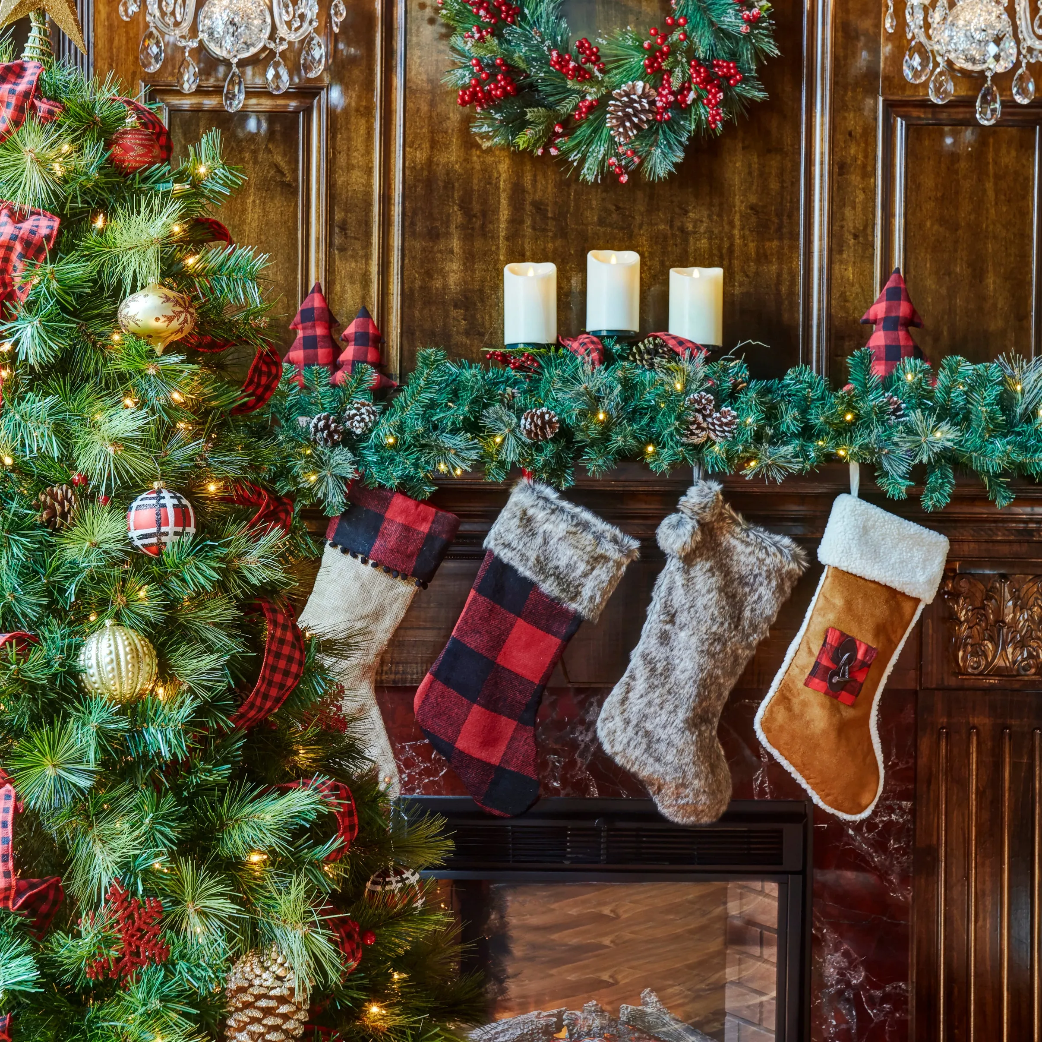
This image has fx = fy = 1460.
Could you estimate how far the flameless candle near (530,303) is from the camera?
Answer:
2.28 meters
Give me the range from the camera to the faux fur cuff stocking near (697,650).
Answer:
2.19 meters
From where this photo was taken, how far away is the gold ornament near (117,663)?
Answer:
1.58 meters
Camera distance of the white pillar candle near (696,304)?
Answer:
2.30 meters
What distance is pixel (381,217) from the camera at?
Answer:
2.43 meters
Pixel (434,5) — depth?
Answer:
2.42 meters
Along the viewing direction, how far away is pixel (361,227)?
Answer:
2.43 meters
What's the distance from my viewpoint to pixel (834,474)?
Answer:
2.23 meters
